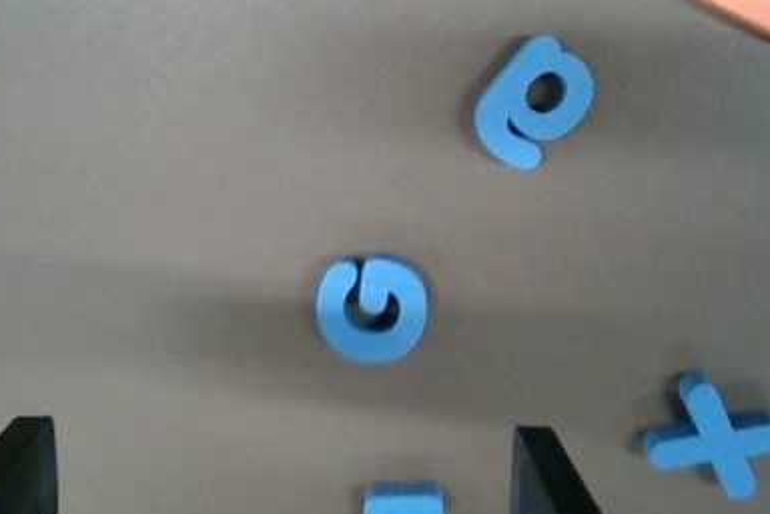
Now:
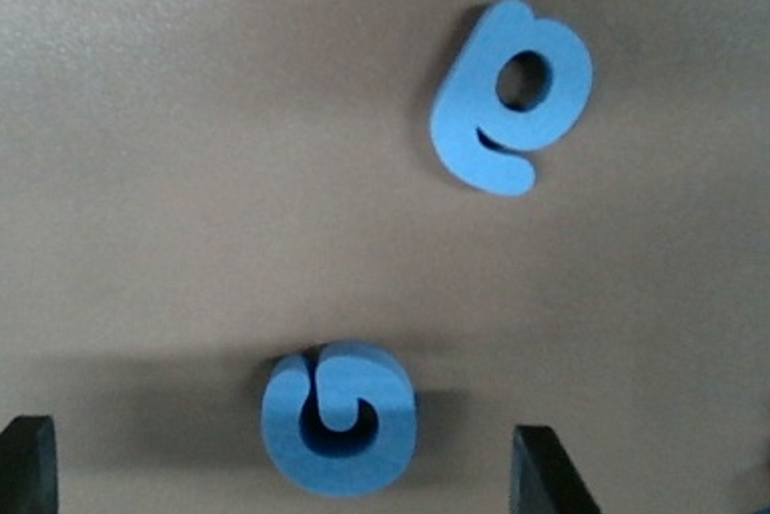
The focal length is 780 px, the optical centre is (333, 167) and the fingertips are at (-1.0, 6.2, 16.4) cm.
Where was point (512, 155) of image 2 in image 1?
[528, 141]
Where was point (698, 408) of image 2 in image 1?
[623, 345]
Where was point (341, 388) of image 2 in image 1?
[379, 283]
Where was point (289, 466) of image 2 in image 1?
[330, 332]
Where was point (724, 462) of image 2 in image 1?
[634, 387]
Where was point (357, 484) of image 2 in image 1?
[376, 353]
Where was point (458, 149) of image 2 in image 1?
[492, 130]
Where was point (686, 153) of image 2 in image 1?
[647, 162]
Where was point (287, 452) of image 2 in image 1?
[331, 322]
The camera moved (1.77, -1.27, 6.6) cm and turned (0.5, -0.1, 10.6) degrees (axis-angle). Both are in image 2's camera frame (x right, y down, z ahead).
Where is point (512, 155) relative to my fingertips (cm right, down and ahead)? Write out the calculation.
In image 1: (528, 141)
Lens distortion: small
Corrected for the turn = (528, 141) rotated by (-0.5, 0.1, -10.6) degrees = (522, 112)
Shift in y = 112 − 155 = -43 px
Pixels from centre = 112 − 167 = -55 px
Depth = (focal length × move down − pixels from centre × move ahead) ÷ shift = (780 × (-1.27) − (-55) × 6.6) ÷ (-43) = (-990.6 − (-363)) ÷ (-43) = -627.6 ÷ (-43) = 14.6 cm
Right of the camera = (x − centre x) × depth ÷ focal length = (512 − 333) × 14.6 ÷ 780 = 3.4 cm
Down from the camera = (y − centre y) × depth ÷ focal length = (155 − 167) × 14.6 ÷ 780 = -0.2 cm
Offset = (right, down, depth) − fingertips = (3.4, -0.2, 14.6) − (-1.0, 6.2, 16.4) = (4.4, -6.4, -1.8) cm
Between the fingers? no
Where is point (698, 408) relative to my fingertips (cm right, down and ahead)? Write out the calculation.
In image 1: (623, 345)
Lens distortion: small
Corrected for the turn = (623, 345) rotated by (-0.5, 0.1, -10.6) degrees = (654, 296)
Shift in y = 296 − 408 = -112 px
Pixels from centre = 296 − 167 = 129 px
Depth = (focal length × move down − pixels from centre × move ahead) ÷ shift = (780 × (-1.27) − 129 × 6.6) ÷ (-112) = (-990.6 − 851.4) ÷ (-112) = -1842 ÷ (-112) = 16.4 cm
Right of the camera = (x − centre x) × depth ÷ focal length = (698 − 333) × 16.4 ÷ 780 = 7.7 cm
Down from the camera = (y − centre y) × depth ÷ focal length = (408 − 167) × 16.4 ÷ 780 = 5.1 cm
Offset = (right, down, depth) − fingertips = (7.7, 5.1, 16.4) − (-1.0, 6.2, 16.4) = (8.7, -1.1, 0.0) cm
Between the fingers? no
